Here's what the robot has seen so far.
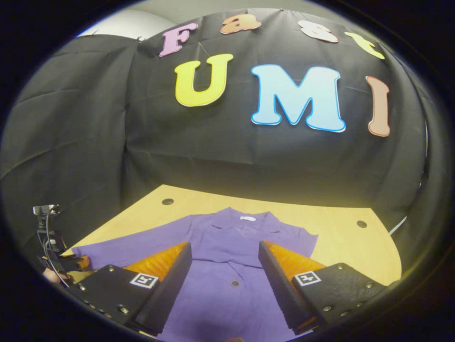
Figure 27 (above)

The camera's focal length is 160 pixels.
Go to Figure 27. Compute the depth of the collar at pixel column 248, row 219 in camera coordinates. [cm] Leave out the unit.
50.9
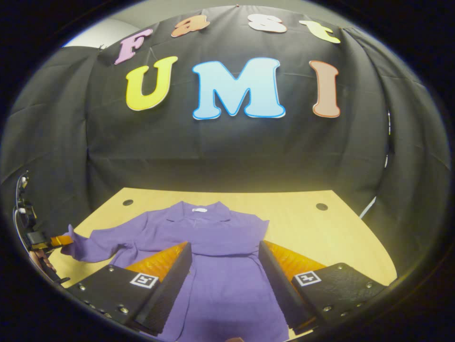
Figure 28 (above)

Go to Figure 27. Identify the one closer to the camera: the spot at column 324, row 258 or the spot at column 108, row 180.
spot at column 324, row 258
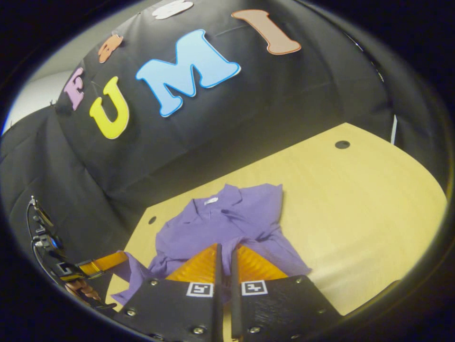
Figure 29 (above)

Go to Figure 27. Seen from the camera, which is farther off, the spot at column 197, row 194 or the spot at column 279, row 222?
spot at column 197, row 194
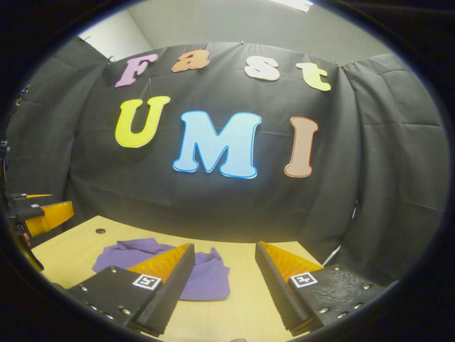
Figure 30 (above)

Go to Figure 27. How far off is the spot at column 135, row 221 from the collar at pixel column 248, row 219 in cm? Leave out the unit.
42.4
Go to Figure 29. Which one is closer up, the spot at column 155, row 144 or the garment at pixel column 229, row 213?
garment at pixel column 229, row 213
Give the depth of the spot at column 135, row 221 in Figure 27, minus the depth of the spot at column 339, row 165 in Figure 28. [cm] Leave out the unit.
-11.9
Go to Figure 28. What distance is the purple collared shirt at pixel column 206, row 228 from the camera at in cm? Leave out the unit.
43.3
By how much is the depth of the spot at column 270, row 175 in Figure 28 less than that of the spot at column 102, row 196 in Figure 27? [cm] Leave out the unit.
16.9
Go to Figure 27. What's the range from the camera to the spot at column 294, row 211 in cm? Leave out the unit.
54.8
